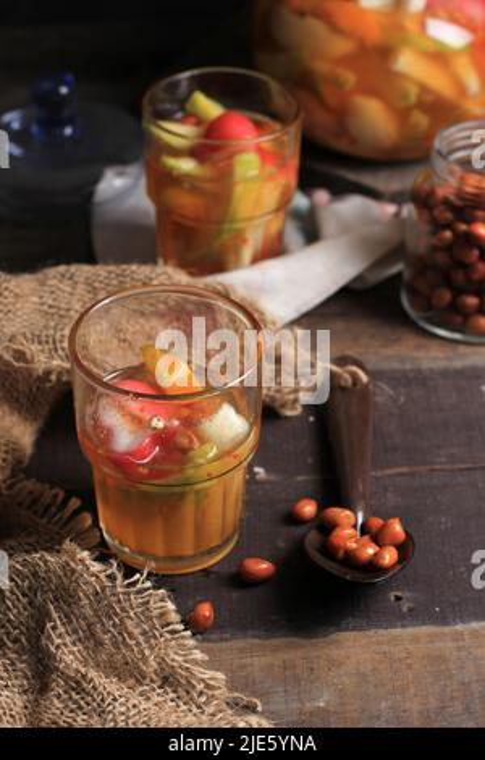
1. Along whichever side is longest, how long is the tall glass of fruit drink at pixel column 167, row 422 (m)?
Approx. 0.118 m.
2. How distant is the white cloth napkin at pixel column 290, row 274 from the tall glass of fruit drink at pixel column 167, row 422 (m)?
Approx. 0.209 m.
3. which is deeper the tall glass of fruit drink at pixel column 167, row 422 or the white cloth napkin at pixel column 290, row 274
The white cloth napkin.
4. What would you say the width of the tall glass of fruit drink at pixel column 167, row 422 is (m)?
Approx. 0.074 m.
